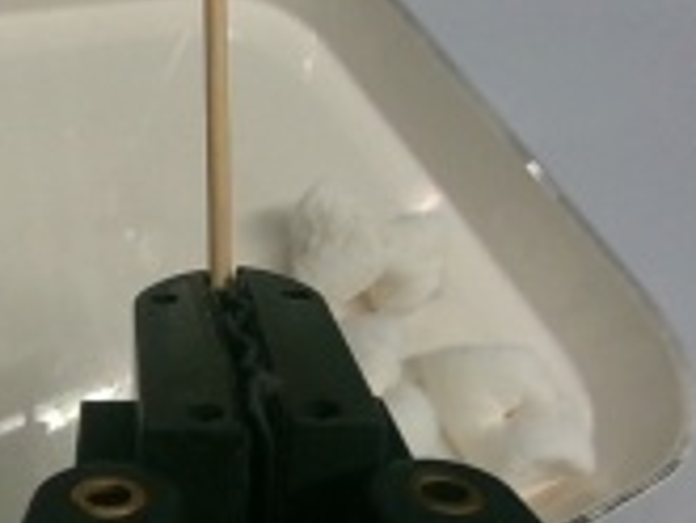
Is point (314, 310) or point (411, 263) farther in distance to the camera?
point (411, 263)

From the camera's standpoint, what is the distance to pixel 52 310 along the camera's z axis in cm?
15.3

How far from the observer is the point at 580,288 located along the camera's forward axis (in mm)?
197

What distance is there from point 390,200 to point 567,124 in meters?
0.073

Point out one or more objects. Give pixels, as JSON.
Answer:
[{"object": "skewer", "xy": [213, 23]}]

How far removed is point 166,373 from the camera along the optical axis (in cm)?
8.4

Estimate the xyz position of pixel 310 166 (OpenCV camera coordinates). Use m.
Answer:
(-0.009, -0.020, 0.203)

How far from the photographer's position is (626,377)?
0.627 ft

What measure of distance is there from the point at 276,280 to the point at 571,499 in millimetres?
90

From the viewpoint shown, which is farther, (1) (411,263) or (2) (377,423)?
(1) (411,263)

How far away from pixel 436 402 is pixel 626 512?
0.042 meters

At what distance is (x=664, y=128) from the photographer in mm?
277

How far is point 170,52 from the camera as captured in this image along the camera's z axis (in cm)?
20.6

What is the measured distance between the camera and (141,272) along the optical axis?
0.166 metres

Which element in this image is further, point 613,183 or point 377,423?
point 613,183

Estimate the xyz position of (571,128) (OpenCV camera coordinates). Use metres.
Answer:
(0.055, -0.034, 0.259)

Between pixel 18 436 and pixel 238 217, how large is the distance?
0.222 ft

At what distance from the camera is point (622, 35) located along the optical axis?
0.300 metres
